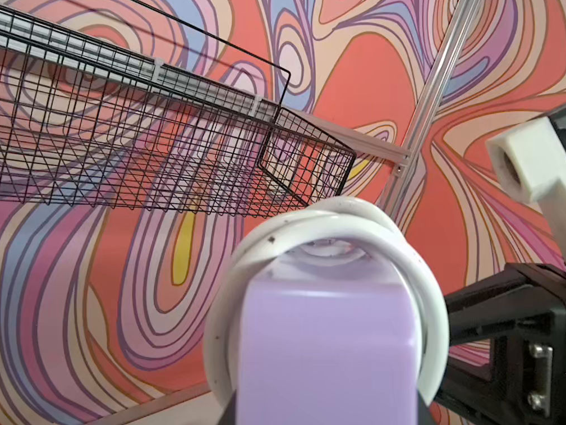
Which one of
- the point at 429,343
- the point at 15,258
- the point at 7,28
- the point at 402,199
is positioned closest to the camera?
the point at 429,343

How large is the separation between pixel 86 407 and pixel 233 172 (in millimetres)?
365

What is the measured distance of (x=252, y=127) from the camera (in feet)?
1.808

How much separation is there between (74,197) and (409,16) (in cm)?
61.3

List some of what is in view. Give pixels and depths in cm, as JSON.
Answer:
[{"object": "power strip", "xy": [324, 376], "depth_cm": 7.1}]

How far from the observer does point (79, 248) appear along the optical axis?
0.478 metres

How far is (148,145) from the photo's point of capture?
47.7 cm

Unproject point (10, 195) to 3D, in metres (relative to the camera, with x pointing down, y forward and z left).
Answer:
(-0.019, 0.409, 0.272)

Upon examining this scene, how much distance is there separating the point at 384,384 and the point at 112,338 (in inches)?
22.06

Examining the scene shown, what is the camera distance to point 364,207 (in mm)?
112

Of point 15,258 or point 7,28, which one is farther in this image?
point 15,258

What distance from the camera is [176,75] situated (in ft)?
1.337

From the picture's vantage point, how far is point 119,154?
0.458m

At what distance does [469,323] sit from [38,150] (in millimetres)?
421

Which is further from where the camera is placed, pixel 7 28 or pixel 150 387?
pixel 150 387

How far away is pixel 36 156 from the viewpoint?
408 millimetres

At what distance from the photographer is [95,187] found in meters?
0.458

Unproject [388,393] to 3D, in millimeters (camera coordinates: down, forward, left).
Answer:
(31, 70, -20)
